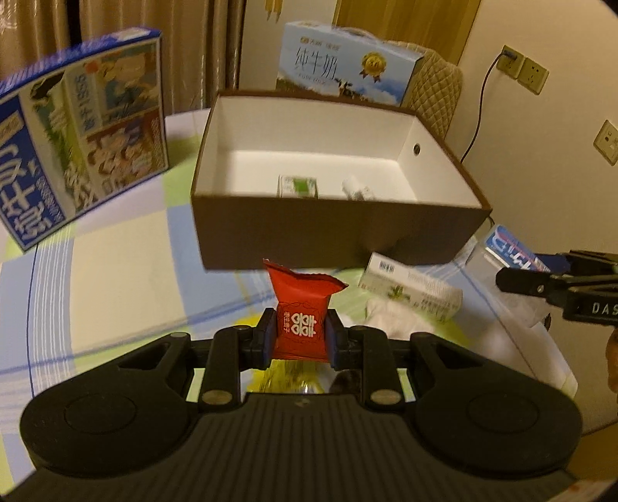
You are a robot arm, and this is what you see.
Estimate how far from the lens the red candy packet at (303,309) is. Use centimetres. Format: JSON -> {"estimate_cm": 14.4}
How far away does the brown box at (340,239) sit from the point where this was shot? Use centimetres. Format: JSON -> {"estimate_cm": 30.3}
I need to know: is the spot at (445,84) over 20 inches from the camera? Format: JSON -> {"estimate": true}
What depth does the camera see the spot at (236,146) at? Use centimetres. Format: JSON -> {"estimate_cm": 46.2}
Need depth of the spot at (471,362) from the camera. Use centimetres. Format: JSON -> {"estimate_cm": 7.2}
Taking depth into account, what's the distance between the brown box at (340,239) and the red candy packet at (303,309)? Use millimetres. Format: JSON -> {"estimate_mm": 169}
